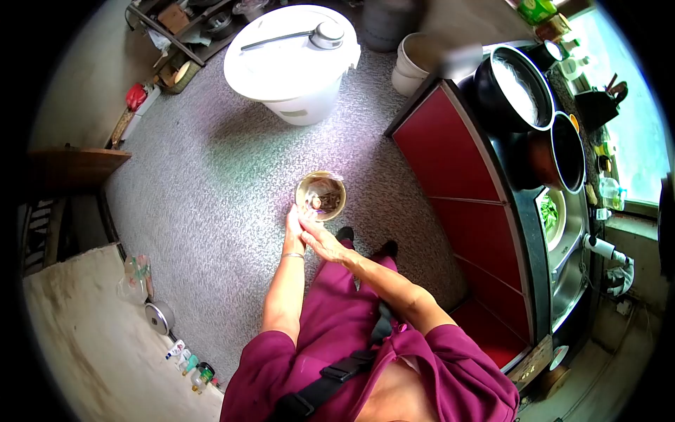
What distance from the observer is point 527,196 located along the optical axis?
0.467 meters

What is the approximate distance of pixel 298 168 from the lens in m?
1.220

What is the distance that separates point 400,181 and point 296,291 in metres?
1.006

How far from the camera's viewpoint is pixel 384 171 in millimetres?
1230

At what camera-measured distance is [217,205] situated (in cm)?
122.9

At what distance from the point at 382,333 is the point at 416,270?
3.555 feet

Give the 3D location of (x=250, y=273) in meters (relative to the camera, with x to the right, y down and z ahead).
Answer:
(-0.655, 0.323, 1.317)

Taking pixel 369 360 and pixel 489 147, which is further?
pixel 489 147

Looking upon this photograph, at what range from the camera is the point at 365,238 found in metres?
1.283

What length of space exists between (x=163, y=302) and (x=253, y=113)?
5.859 feet

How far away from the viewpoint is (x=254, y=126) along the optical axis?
1.170 meters

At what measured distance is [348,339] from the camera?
1.003 feet

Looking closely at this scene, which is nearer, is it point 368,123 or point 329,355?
point 329,355

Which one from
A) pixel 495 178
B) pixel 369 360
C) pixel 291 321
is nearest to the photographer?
pixel 369 360

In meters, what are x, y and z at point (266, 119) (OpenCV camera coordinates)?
(-0.505, -0.656, 1.160)

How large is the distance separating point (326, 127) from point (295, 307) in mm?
1095

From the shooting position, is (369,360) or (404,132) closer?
(369,360)

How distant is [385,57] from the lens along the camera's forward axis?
1105 mm

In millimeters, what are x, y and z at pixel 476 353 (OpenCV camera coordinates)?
(172, 172, 210)

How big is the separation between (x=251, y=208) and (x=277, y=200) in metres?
0.186

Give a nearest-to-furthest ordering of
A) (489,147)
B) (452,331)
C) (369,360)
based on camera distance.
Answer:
(369,360), (452,331), (489,147)

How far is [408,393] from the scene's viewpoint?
0.564 feet

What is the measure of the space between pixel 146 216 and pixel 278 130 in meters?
1.392
